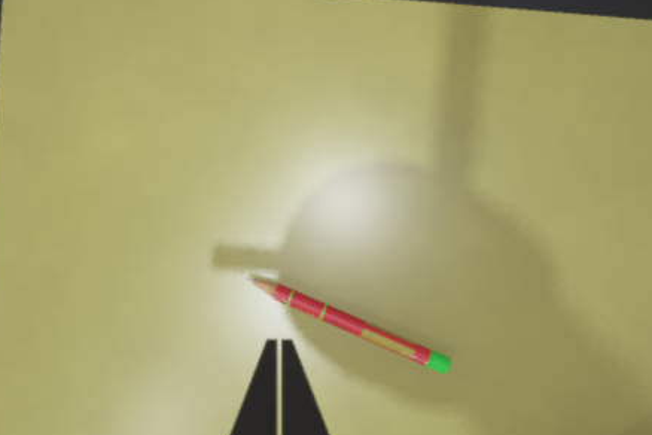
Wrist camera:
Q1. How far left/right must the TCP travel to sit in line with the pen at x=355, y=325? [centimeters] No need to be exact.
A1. right by 4 centimeters

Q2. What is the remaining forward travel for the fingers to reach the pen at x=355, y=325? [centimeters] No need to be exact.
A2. 6 centimeters

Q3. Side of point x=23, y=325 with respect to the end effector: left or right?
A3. left

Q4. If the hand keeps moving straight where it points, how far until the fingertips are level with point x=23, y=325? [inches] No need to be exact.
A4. 3 inches

